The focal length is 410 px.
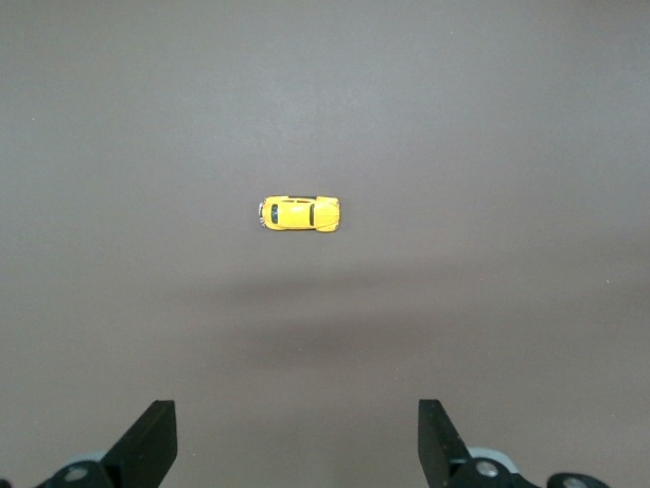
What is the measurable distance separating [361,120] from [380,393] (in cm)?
40.3

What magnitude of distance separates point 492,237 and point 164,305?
1.586 ft

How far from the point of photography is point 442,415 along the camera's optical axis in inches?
5.41

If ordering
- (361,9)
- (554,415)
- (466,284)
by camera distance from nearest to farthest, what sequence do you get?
1. (361,9)
2. (466,284)
3. (554,415)

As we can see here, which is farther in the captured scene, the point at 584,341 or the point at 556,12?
the point at 584,341

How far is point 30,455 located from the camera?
2.044ft

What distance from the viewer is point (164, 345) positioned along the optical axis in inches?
23.68

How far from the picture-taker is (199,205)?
1.873 feet

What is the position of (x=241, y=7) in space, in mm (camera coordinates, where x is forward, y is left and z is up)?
(531, 108, 304)

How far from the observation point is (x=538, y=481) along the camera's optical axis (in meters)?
0.66

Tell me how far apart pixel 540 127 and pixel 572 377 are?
15.10 inches

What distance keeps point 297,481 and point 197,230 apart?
425 millimetres

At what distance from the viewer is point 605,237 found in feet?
1.96

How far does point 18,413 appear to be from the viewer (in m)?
0.61

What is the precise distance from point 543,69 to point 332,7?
295mm

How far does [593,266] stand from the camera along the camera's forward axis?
0.60 metres

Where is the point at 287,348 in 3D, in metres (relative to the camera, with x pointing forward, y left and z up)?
(0.609, 0.055, -0.156)

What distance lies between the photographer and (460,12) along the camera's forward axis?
21.28 inches

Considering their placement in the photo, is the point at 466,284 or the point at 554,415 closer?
the point at 466,284

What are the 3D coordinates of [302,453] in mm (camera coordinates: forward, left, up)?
(638, 35, -330)

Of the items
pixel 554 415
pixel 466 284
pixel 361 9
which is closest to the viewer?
pixel 361 9

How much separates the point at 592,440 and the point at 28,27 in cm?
101.2
